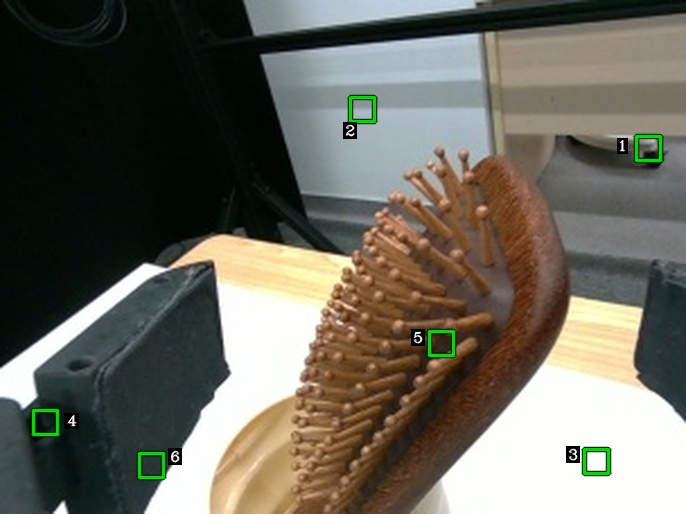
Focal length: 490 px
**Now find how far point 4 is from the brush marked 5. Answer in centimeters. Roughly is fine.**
8

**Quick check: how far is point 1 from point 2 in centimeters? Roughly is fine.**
97

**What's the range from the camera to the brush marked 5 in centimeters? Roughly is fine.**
11

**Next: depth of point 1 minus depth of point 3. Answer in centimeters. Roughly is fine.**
129

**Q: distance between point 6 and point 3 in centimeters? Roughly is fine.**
26

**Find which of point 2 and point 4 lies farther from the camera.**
point 2

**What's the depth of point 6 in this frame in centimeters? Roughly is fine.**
8

